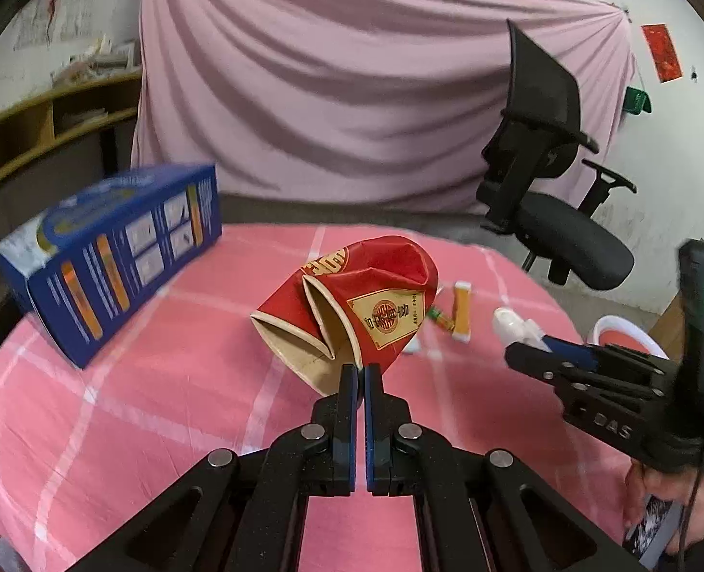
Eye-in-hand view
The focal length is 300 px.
[INFO] the point at (454, 460) vs the point at (347, 123) nearer camera: The point at (454, 460)
[INFO] camera depth of the point at (132, 445): 106 millimetres
[INFO] farthest of the point at (468, 193) and the point at (480, 286): The point at (468, 193)
[INFO] nearest to cam (the point at (186, 160)|the point at (588, 295)): The point at (186, 160)
[INFO] distance the point at (347, 123) to the point at (454, 460): 988 millimetres
